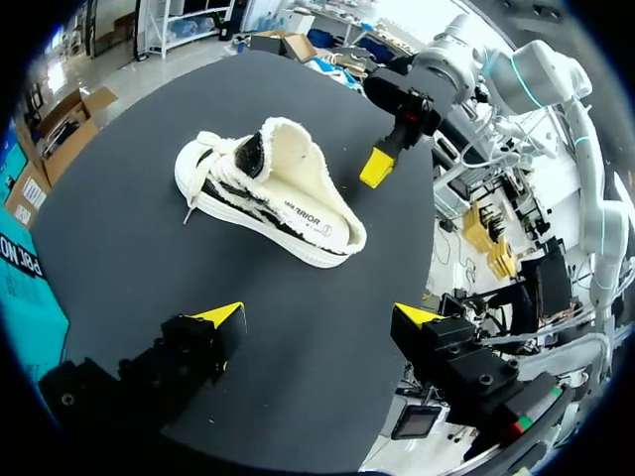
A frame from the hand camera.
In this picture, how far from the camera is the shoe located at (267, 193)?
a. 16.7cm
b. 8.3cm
a

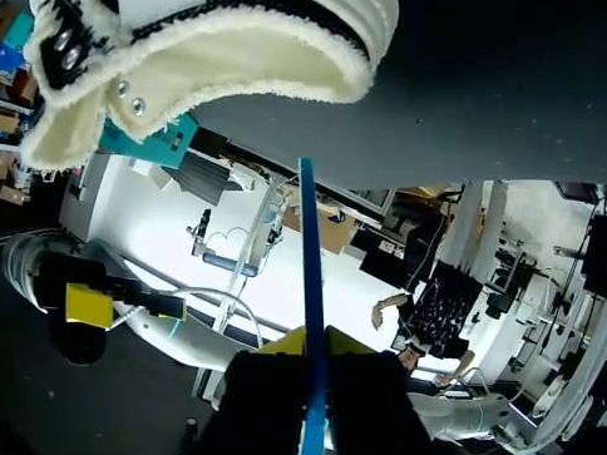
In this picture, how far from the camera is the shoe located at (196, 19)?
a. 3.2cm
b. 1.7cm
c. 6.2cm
c

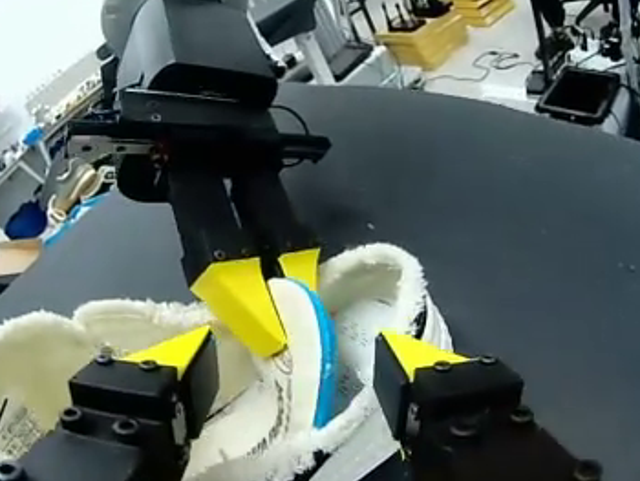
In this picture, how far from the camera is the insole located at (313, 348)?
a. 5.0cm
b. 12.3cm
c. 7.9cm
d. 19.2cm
b

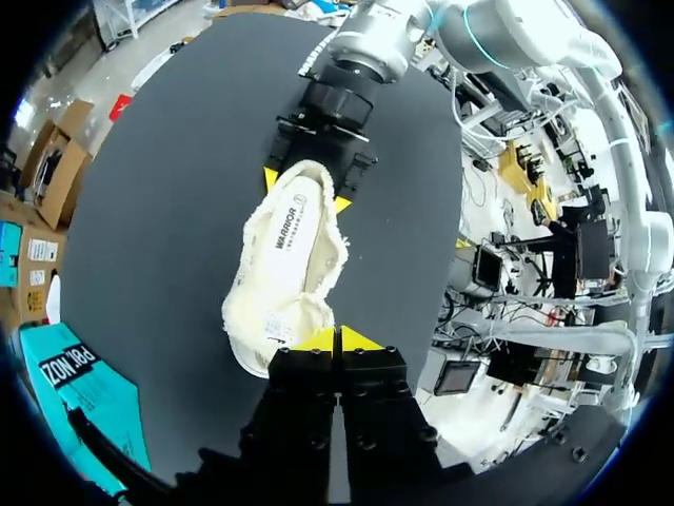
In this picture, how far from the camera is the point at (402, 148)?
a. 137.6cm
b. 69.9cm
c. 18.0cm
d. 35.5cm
d

